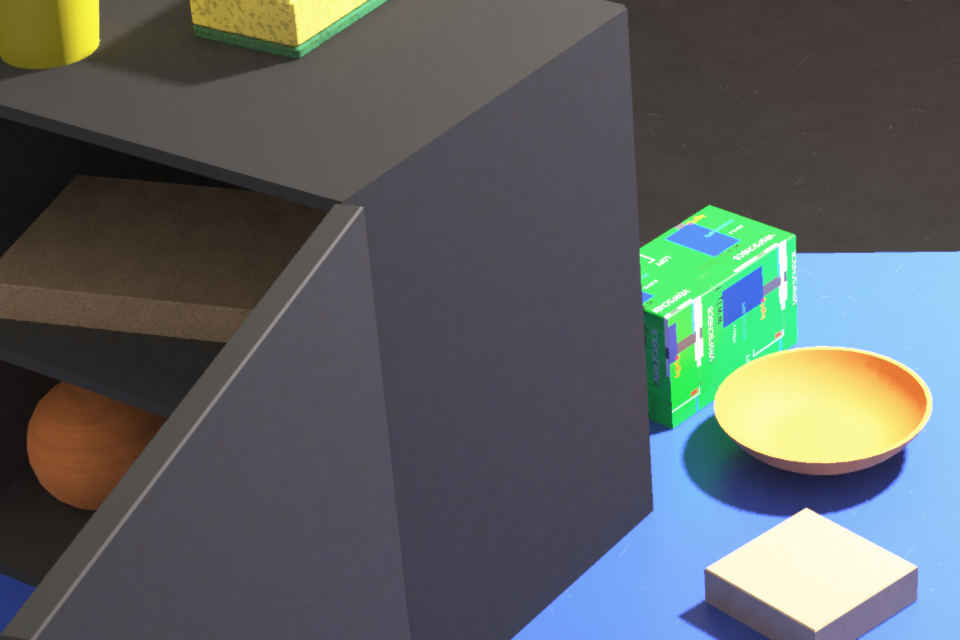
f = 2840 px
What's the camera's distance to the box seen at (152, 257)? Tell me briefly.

Approximately 1.50 m.

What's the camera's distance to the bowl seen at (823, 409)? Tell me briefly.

Approximately 1.65 m.

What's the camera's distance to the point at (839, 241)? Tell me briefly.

Approximately 3.21 m.

